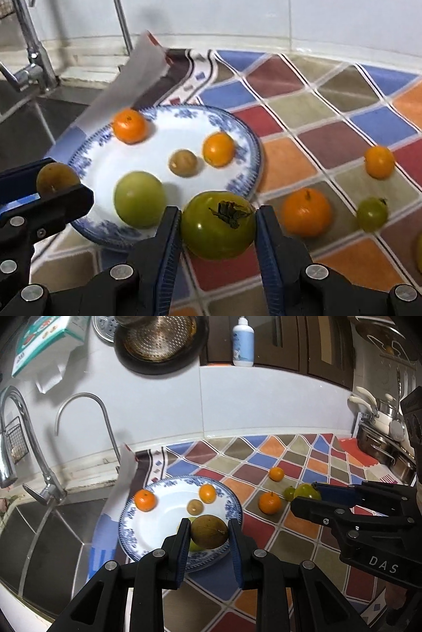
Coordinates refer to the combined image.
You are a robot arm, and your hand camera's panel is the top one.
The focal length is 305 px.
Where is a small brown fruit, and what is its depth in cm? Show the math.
Pixel: (183, 162)
Endpoints: (168, 164), (198, 164)
Span in the image = 198 - 168 = 30 px
Physical span ≈ 3.0 cm
Distance = focal length · physical span / span in the image = 305 · 3.0 / 30 = 30.5 cm
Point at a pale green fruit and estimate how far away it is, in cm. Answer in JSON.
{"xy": [140, 199], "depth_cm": 24.3}
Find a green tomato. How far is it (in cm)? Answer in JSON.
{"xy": [217, 225], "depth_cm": 10.8}
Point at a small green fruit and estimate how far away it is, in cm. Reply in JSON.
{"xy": [372, 213], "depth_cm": 22.2}
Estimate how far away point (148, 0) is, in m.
0.476
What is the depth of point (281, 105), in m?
0.396
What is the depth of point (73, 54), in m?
0.618
